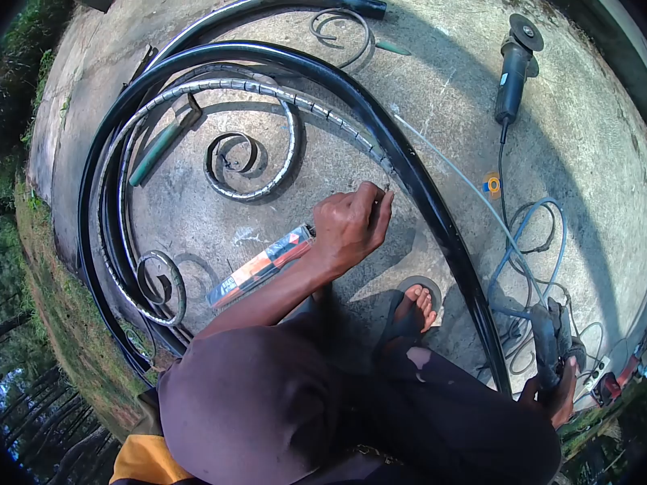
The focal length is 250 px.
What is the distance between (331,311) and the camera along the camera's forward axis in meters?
0.51

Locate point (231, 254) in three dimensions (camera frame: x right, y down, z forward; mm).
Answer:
(-202, 26, 520)

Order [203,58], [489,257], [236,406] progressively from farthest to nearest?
[489,257]
[203,58]
[236,406]

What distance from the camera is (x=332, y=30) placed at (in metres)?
0.38

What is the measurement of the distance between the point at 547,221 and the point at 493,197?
0.20 m

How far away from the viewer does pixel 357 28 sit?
371 mm

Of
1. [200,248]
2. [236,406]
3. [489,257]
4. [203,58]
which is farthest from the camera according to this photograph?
[200,248]

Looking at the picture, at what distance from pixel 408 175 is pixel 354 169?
126mm

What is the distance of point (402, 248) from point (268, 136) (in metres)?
0.35

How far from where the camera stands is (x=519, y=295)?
0.48 m

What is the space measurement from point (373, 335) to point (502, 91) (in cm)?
61.6

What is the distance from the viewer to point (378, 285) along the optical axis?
0.50 meters

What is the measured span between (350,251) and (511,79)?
1.608 feet

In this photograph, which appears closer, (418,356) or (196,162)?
(418,356)

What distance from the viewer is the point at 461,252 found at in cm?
36.3

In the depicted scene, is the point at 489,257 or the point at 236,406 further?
the point at 489,257

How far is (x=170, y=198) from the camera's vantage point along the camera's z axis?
1.669 ft

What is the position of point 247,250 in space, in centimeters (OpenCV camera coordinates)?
(-16.3, 1.8, 51.4)

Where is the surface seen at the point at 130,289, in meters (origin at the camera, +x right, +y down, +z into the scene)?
(-0.557, 0.137, 0.547)

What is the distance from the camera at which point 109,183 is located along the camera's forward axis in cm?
47.3

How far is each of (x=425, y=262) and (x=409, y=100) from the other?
0.33 meters

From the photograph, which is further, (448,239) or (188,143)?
(188,143)

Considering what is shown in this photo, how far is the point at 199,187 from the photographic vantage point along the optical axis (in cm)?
49.4
